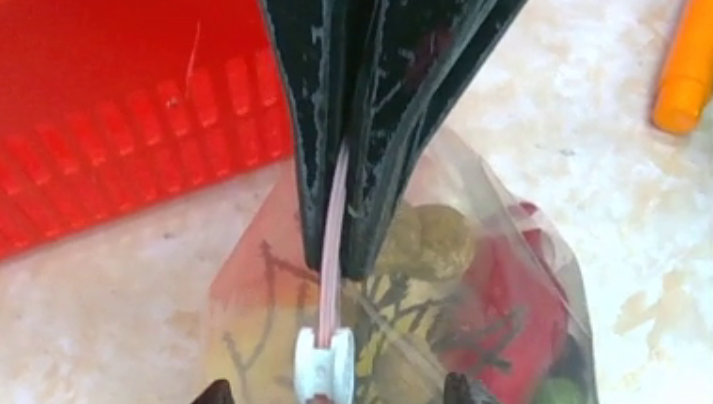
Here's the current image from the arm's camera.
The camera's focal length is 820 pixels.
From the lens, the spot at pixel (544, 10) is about 54.7 cm away.
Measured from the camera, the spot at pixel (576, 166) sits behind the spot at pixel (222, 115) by 6.3 cm.
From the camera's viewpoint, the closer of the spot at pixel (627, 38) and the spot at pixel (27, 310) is the spot at pixel (27, 310).
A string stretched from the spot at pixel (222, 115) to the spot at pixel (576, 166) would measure 20.7 cm.
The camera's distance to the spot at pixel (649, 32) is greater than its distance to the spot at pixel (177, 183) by 7.7 cm.
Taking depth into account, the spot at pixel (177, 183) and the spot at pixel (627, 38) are 29.7 cm apart.
